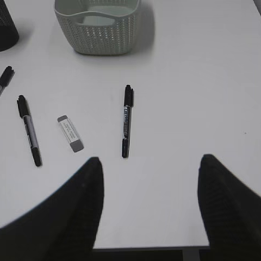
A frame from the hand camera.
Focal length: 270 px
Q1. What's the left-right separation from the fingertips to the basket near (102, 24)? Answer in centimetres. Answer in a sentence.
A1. The side-to-side move that centers the gripper on the basket near (102, 24) is 7.9cm to the left.

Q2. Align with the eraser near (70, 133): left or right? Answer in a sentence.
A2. Relative to the end effector, the eraser near (70, 133) falls on the left.

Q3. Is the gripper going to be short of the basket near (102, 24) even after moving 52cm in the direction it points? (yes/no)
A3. no

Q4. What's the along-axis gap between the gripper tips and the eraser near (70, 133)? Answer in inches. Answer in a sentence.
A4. Counting only the direction the gripper points, the eraser near (70, 133) is ahead of the jaw tips by 9.8in.

